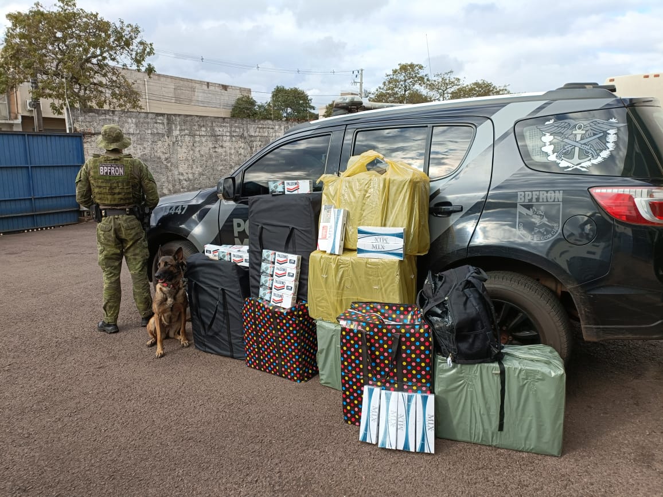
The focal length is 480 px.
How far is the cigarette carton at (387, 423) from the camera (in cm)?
273.2
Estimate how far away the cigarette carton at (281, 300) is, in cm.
363.3
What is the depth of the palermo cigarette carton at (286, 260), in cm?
365.4
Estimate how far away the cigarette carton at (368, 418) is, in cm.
277.5
